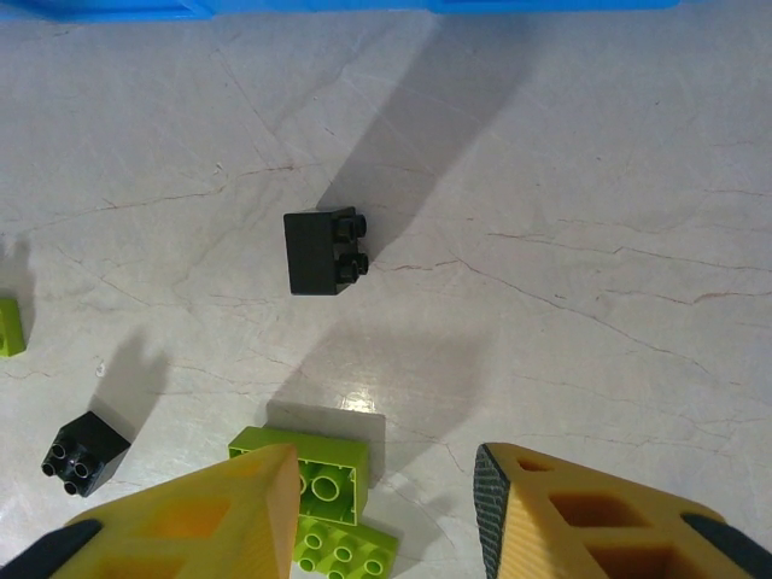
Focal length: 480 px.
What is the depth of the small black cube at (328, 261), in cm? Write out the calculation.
Physical span: about 3.1 cm
Edges: (324, 211), (331, 294)
Span in the image = sqrt((331 - 324)^2 + (294 - 211)^2) = 83 px
Depth = focal length * physical span / span in the image = 480 * 3.1 / 83 = 17.9 cm
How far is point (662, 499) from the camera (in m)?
0.067
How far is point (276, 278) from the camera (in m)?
0.219
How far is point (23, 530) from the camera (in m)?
0.308
